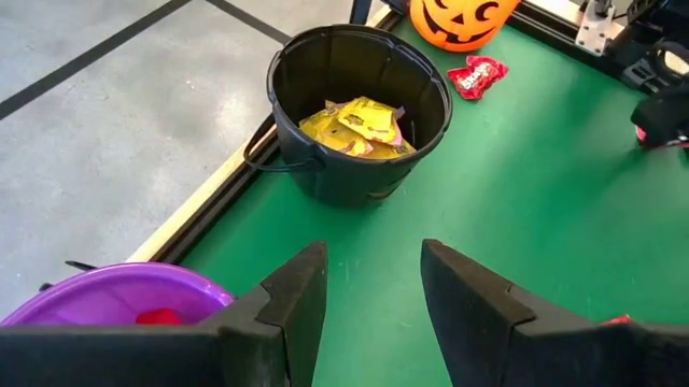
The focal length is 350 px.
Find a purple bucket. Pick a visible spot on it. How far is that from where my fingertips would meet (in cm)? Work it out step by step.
Where the fingertips would meet: at (379, 257), depth: about 11.0 cm
Purple bucket: at (97, 306), depth: about 23.4 cm
Forward = object depth - fingertip depth = 23.4 - 11.0 = 12.4 cm
Right of the fingertips: about -17.9 cm
Down from the fingertips: about 5.6 cm
Distance = sqrt(forward^2 + right^2 + down^2) = sqrt(12.4^2 + (-17.9)^2 + 5.6^2) = 22.5 cm
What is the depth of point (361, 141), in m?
0.376
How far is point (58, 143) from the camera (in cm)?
131.8
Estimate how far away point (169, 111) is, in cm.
146.3
